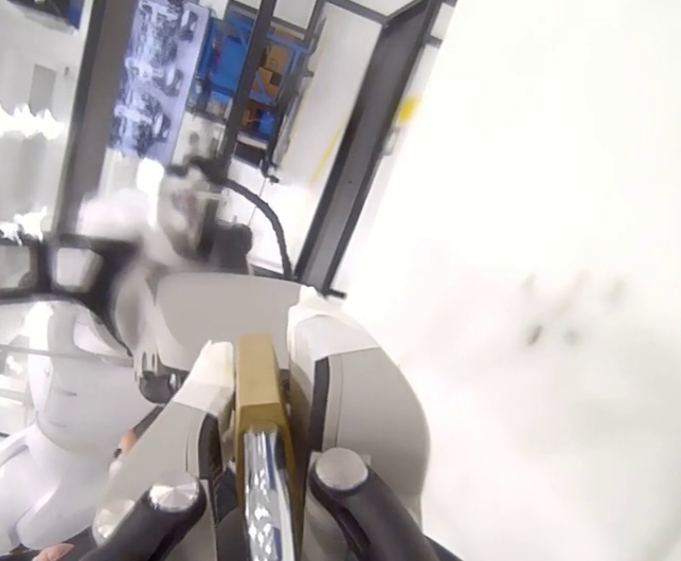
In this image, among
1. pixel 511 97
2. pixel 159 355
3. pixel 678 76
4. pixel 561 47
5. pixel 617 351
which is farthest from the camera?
pixel 511 97

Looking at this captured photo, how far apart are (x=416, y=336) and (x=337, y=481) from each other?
1.019 ft

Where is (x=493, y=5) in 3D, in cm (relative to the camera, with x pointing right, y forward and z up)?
(11.8, 44.5, 21.3)

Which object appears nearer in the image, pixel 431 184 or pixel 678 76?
pixel 678 76

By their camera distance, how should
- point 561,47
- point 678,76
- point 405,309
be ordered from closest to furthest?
point 678,76 < point 561,47 < point 405,309

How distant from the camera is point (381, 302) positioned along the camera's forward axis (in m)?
0.475

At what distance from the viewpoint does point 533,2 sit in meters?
0.384

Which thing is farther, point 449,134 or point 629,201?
point 449,134

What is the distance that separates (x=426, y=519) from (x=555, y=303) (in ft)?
0.478

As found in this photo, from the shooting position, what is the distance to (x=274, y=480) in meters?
0.094

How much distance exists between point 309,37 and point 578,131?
4.432m

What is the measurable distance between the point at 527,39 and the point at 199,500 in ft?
1.259

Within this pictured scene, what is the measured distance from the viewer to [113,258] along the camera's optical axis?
0.228 metres

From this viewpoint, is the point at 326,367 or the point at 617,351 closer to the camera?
the point at 326,367

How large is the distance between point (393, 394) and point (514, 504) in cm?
17.7

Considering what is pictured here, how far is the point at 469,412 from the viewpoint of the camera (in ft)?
0.983

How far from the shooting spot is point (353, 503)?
3.26 inches

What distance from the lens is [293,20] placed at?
444.3cm

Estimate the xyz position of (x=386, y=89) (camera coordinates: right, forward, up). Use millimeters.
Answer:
(117, 1467, 504)

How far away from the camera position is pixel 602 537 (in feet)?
0.645

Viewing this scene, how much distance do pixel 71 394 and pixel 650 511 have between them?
340 millimetres

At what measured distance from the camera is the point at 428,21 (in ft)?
4.201

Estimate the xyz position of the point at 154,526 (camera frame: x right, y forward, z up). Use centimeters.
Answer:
(-2.9, 7.3, -3.8)
